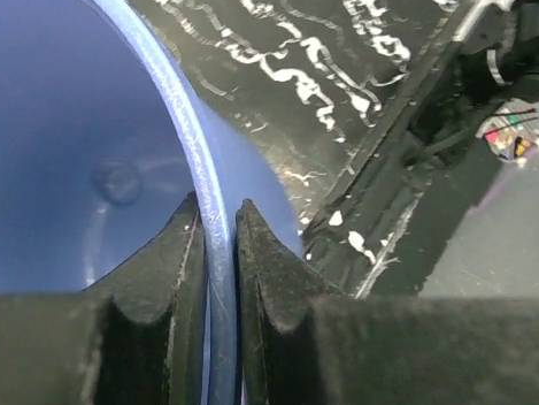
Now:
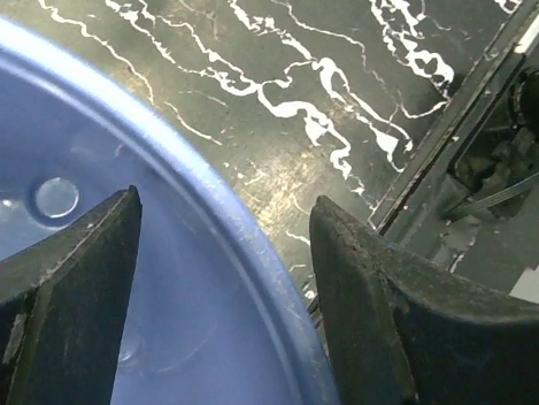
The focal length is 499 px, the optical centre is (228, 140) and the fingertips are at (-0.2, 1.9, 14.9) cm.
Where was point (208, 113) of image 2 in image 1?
[223, 75]
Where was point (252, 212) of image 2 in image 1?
[258, 153]
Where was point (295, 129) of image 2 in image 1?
[290, 90]
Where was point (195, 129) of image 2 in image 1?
[214, 87]
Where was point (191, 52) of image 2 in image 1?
[208, 28]
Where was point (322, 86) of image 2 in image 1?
[309, 59]
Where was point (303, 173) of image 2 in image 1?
[297, 124]
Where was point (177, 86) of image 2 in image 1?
[198, 54]
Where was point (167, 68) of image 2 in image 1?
[190, 40]
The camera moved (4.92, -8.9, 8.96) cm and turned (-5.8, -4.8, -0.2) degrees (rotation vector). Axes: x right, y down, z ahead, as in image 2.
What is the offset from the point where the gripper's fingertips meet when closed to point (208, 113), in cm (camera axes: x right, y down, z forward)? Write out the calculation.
Match in image 1: (223, 75)
Lens distortion: small
With the camera's turn undone = (223, 75) rotated by (5.8, 4.8, 0.2) degrees = (266, 23)
Shift in y = 23 - 113 = -90 px
Pixels from centre = 23 - 140 = -117 px
Depth = (focal length * move down - pixels from centre * move ahead) / shift = (499 * (-8.9) - (-117) * 8.96) / (-90) = (-4441.1 - (-1048.32)) / (-90) = -3392.78 / (-90) = 37.7 cm
Right of the camera = (x - centre x) * depth / focal length = (208 - 228) * 37.7 / 499 = -1.5 cm
Down from the camera = (y - centre y) * depth / focal length = (113 - 140) * 37.7 / 499 = -2.0 cm
From the fingertips = (right, down, depth) - fingertips = (-1.5, -2.0, 37.7) - (-0.2, 1.9, 14.9) = (-1.3, -3.9, 22.8) cm
Is that point where the fingertips would close? no
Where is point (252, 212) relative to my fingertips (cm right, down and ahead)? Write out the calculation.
Match in image 1: (258, 153)
Lens distortion: small
With the camera's turn undone = (258, 153) rotated by (5.8, 4.8, 0.2) degrees = (300, 102)
Shift in y = 102 - 212 = -110 px
Pixels from centre = 102 - 140 = -38 px
Depth = (focal length * move down - pixels from centre * move ahead) / shift = (499 * (-8.9) - (-38) * 8.96) / (-110) = (-4441.1 - (-340.48)) / (-110) = -4100.62 / (-110) = 37.3 cm
Right of the camera = (x - centre x) * depth / focal length = (252 - 228) * 37.3 / 499 = 1.8 cm
Down from the camera = (y - centre y) * depth / focal length = (212 - 140) * 37.3 / 499 = 5.4 cm
From the fingertips = (right, down, depth) - fingertips = (1.8, 5.4, 37.3) - (-0.2, 1.9, 14.9) = (2.0, 3.5, 22.4) cm
Is that point where the fingertips would close? no
